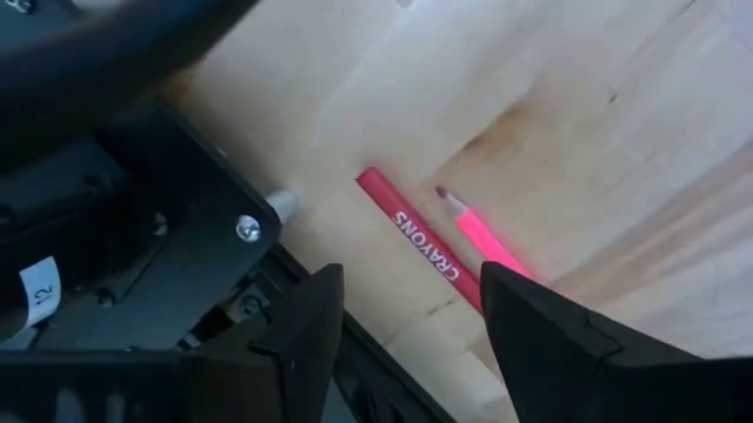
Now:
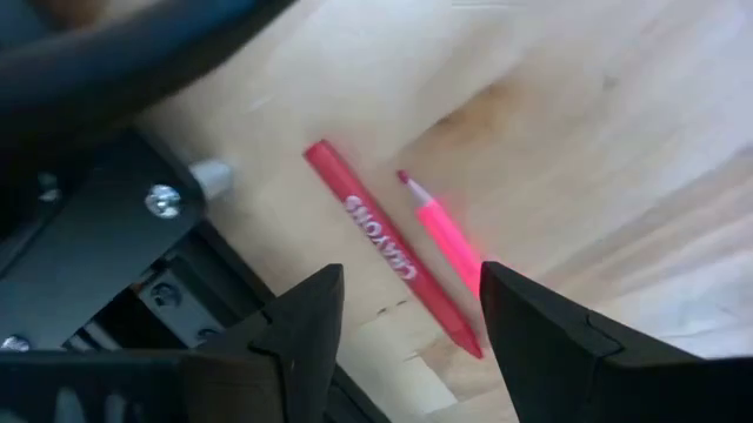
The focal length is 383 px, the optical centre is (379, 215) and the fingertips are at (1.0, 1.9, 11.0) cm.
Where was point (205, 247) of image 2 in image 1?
[279, 264]
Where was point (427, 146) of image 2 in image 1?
[460, 165]
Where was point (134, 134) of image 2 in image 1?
[225, 175]
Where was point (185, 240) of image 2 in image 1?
[264, 259]
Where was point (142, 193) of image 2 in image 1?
[233, 223]
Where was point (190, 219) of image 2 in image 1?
[267, 242]
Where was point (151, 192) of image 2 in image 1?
[238, 221]
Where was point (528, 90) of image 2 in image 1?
[542, 107]
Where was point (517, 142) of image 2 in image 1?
[537, 153]
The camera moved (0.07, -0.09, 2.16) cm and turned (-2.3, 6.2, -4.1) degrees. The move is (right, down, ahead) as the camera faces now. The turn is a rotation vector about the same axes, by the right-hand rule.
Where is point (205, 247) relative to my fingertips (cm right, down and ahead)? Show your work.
Match in image 1: (279, 264)
Lens distortion: small
Without the rotation = (279, 264) rotated by (2.3, -6.2, 4.1) degrees = (231, 241)
Shift in x = 231 - 205 = 26 px
Pixels from centre = 231 - 379 = -148 px
Depth = (focal length * move right - pixels from centre * move ahead) / shift = (383 * 0.07 - (-148) * 2.16) / 26 = (26.81 - (-319.68)) / 26 = 346.49 / 26 = 13.3 cm
Right of the camera = (x - centre x) * depth / focal length = (205 - 379) * 13.3 / 383 = -6.0 cm
Down from the camera = (y - centre y) * depth / focal length = (247 - 215) * 13.3 / 383 = 1.1 cm
Offset = (right, down, depth) - fingertips = (-6.0, 1.1, 13.3) - (1.0, 1.9, 11.0) = (-7.0, -0.8, 2.3) cm
Between the fingers? no
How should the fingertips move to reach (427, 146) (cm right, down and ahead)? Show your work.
Match in image 1: (460, 165)
Lens distortion: small
Without the rotation = (460, 165) rotated by (2.3, -6.2, 4.1) degrees = (422, 155)
Shift in y = 155 - 146 = 9 px, too small to triangulate
Depth ~ 10.9 cm
Right of the camera = (x - centre x) * depth / focal length = (427 - 379) * 10.9 / 383 = 1.4 cm
Down from the camera = (y - centre y) * depth / focal length = (146 - 215) * 10.9 / 383 = -2.0 cm
Offset = (right, down, depth) - fingertips = (1.4, -2.0, 10.9) - (1.0, 1.9, 11.0) = (0.4, -3.9, -0.1) cm
Between the fingers? no
